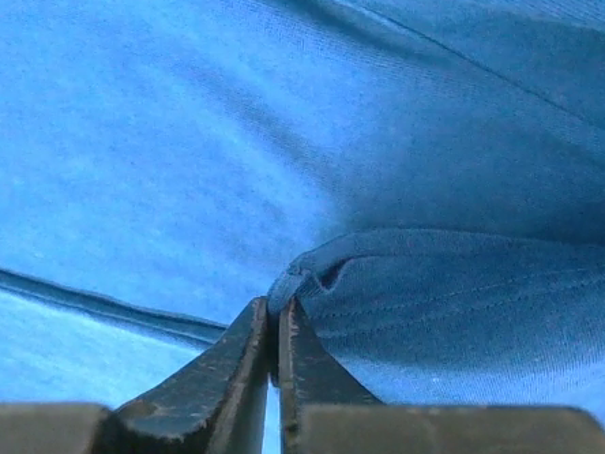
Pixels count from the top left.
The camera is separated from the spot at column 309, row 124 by 15.3cm.
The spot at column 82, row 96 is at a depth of 17.0cm.
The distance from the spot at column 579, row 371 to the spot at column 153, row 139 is 14.2cm.
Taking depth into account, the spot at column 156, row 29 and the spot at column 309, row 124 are 5.0cm apart.
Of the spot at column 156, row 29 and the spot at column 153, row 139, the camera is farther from the spot at column 153, row 139.
